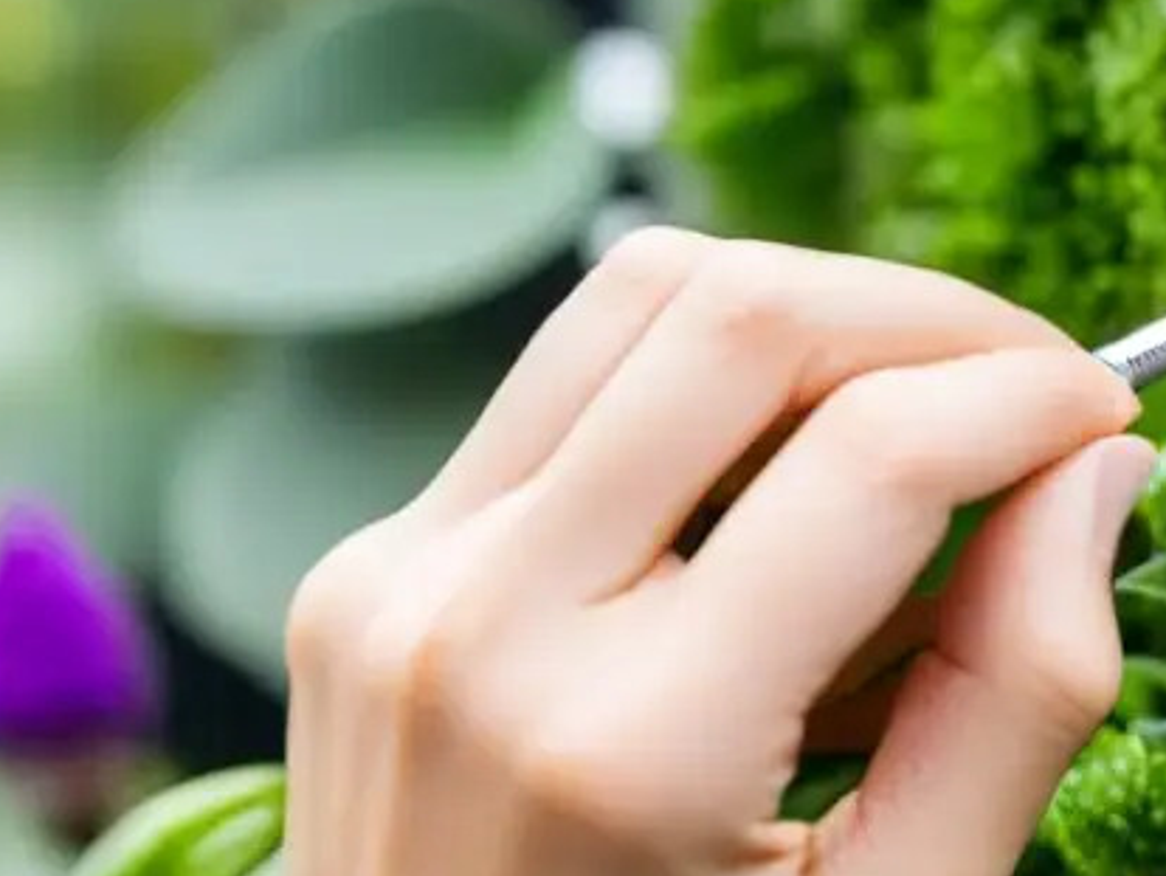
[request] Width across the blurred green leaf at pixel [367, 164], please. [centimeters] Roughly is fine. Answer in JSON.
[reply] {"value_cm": 6}
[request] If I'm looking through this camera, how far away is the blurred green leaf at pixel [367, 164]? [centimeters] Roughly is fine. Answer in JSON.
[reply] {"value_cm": 73}
